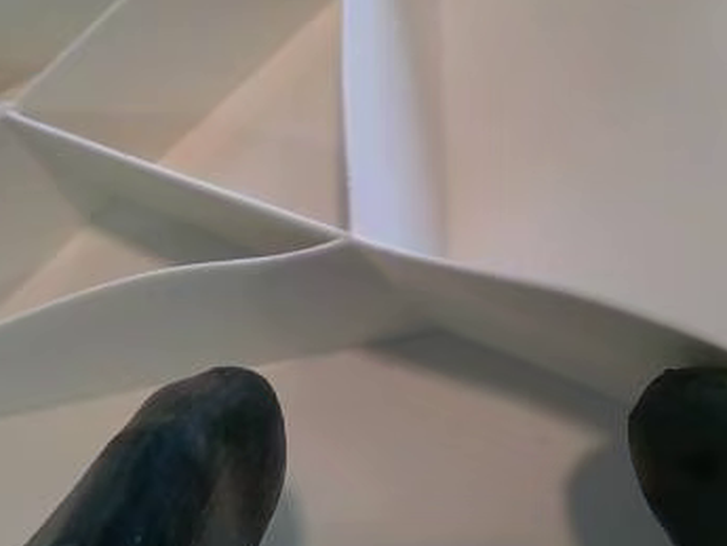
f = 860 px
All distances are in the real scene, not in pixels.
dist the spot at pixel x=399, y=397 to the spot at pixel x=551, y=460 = 24mm
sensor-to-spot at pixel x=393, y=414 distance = 121mm
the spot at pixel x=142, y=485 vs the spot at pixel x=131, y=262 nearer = the spot at pixel x=142, y=485
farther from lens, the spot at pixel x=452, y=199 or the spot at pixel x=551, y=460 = the spot at pixel x=452, y=199
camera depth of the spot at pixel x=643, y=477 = 92mm
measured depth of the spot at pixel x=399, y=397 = 122mm
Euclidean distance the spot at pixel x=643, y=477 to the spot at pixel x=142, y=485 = 54mm
